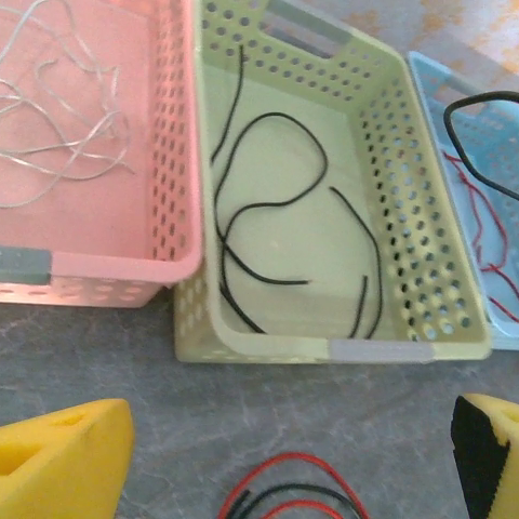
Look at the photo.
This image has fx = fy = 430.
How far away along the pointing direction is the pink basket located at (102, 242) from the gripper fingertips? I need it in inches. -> Looks like 6.8 in.
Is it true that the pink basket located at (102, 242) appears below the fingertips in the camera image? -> No.
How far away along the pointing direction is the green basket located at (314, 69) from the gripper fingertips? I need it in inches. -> Looks like 14.6 in.
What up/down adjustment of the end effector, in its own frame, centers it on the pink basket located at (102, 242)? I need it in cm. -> The gripper should go 3.4 cm down.
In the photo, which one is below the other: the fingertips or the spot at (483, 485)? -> In the photo, the spot at (483, 485) is below the fingertips.
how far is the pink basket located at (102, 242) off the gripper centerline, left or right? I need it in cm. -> 11.9 cm left, approximately.
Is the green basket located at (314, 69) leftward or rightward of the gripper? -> Easy: right.
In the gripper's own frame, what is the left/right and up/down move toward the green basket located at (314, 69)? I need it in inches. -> You'd move 0.8 in right and 2.4 in up.
